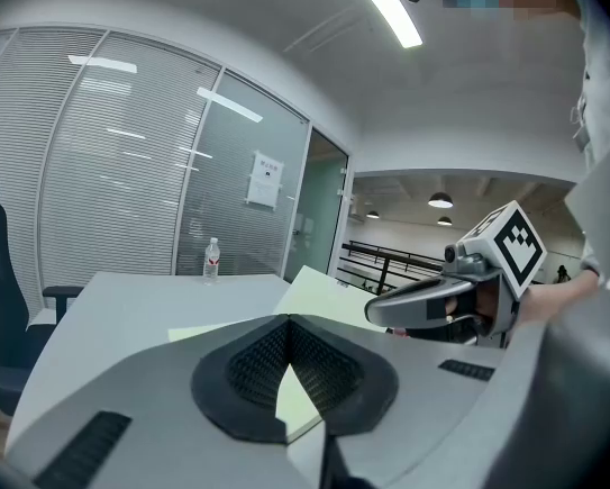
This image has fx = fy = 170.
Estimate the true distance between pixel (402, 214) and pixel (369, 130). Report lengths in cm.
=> Measured in 3D, the distance from pixel (402, 214) to pixel (369, 130) is 207.7 centimeters.
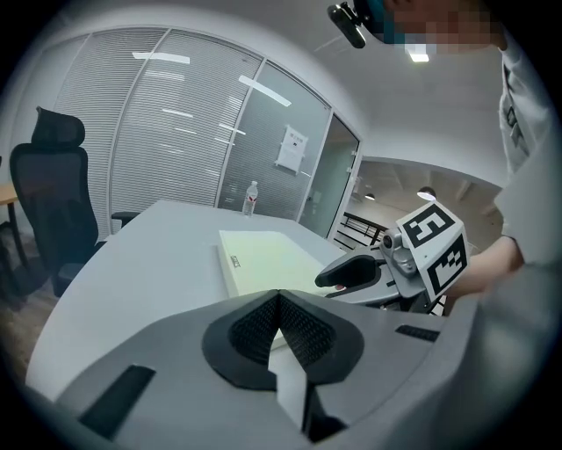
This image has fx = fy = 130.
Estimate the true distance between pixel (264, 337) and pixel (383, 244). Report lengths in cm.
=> Measured in 3D, the distance from pixel (264, 337) to pixel (383, 244) is 17.9 centimeters.
